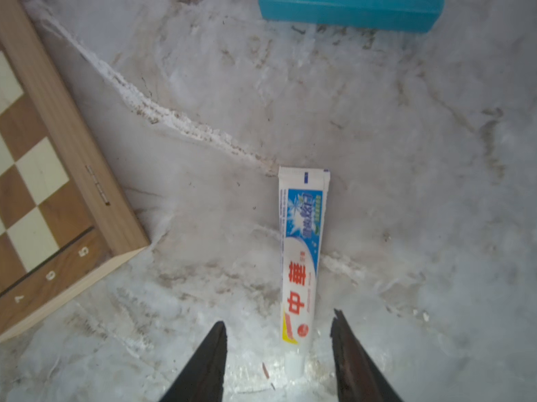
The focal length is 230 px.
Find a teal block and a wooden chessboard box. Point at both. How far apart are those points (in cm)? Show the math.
Teal block: pixel (349, 14), depth ~ 11.8 cm
Wooden chessboard box: pixel (21, 176), depth ~ 12.4 cm
Difference across the image ~ 19.2 cm
Depth difference = 12.4 - 11.8 = 0.6 cm
Straight-line distance = sqrt(difference across the image**2 + depth difference**2) = sqrt(19.2**2 + 0.6**2) = 19.2 cm
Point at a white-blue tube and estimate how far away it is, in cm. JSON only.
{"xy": [301, 247], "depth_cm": 12.2}
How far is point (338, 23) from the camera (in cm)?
12.4
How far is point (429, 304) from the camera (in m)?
0.126
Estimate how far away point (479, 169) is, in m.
0.120
